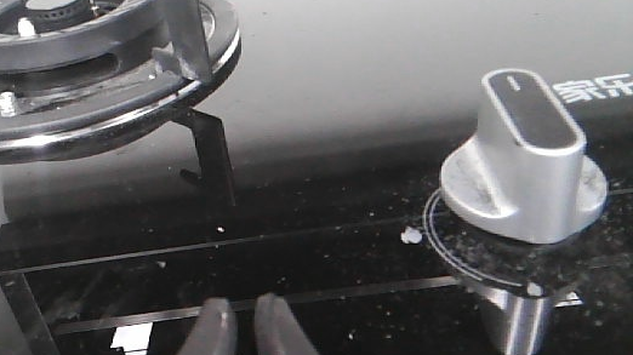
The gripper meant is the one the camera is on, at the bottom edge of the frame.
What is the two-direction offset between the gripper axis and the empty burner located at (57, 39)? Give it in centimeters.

left: 8.5; up: 3.1

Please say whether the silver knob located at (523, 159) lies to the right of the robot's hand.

Yes

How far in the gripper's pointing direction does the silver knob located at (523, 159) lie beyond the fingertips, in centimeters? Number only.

4.2

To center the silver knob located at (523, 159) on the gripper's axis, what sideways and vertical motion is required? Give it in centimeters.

right: 7.0; up: 2.2

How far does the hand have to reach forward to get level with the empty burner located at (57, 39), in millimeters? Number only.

189

